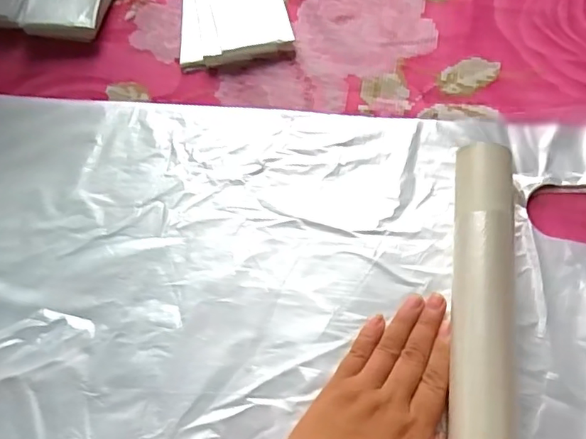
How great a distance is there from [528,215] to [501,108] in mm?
94

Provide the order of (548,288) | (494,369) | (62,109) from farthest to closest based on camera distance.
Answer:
(62,109)
(548,288)
(494,369)

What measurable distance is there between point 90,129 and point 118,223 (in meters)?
0.09

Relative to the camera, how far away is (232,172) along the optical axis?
419 mm

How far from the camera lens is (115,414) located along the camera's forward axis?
1.159 feet

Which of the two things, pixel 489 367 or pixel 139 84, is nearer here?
pixel 489 367

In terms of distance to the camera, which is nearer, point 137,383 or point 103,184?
point 137,383

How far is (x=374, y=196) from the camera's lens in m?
0.40

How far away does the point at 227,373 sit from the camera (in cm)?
35.3

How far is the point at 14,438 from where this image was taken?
1.176ft

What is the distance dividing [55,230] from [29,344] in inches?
3.28

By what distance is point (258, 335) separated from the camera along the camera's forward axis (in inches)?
14.21

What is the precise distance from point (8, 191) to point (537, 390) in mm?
397

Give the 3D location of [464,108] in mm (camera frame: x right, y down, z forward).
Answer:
(136, -88, 415)

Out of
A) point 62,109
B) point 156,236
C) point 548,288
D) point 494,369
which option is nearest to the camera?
point 494,369

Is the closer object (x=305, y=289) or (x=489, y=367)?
(x=489, y=367)

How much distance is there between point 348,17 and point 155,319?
29.9cm

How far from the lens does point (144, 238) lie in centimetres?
40.4

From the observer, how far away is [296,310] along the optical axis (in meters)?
0.36

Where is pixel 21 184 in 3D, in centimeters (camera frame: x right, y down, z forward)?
(-20.3, -2.7, 42.8)

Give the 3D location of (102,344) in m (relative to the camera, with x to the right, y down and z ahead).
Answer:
(-0.125, 0.083, 0.376)

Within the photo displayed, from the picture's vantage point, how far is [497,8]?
454mm

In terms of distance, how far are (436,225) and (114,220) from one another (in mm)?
236
